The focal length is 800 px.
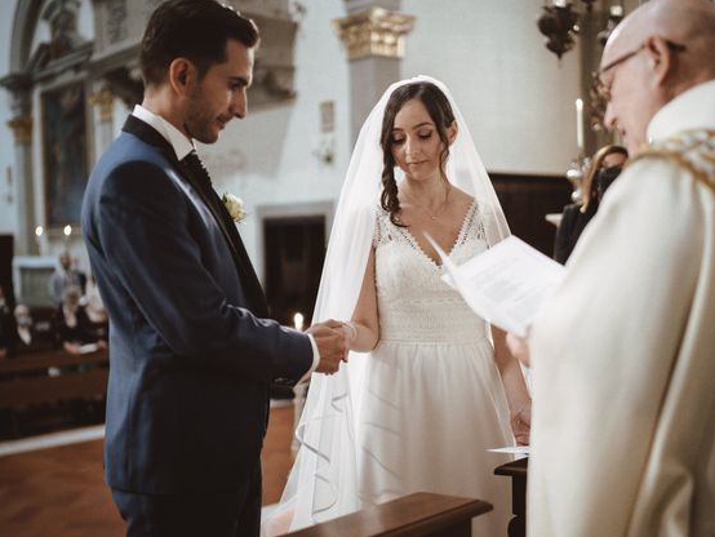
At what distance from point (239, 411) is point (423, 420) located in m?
0.90

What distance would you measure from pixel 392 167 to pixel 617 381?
5.49 ft

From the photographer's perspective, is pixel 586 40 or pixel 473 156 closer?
pixel 473 156

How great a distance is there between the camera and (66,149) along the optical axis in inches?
497

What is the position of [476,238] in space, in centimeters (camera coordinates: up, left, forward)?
(10, -40, 270)

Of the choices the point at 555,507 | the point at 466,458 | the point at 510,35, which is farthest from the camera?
the point at 510,35

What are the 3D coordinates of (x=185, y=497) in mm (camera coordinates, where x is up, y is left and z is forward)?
(-510, 384, 1787)

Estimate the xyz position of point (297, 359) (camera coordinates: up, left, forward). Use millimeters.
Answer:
(-214, 141, 1880)

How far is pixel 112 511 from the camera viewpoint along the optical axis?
176 inches

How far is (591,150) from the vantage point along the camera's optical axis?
9053mm

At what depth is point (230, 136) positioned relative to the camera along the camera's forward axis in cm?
912

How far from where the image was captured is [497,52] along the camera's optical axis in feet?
26.7

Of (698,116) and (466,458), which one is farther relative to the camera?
(466,458)

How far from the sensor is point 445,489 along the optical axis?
2.57 m

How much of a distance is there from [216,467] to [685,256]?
112 cm

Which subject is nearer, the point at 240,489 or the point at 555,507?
the point at 555,507

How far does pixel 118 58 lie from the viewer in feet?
30.9

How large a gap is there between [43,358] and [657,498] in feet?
21.3

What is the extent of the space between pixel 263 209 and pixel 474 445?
6436mm

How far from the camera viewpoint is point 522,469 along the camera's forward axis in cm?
194

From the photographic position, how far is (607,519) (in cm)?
123

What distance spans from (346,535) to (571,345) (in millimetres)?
633

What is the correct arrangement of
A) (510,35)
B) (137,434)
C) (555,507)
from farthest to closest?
(510,35), (137,434), (555,507)
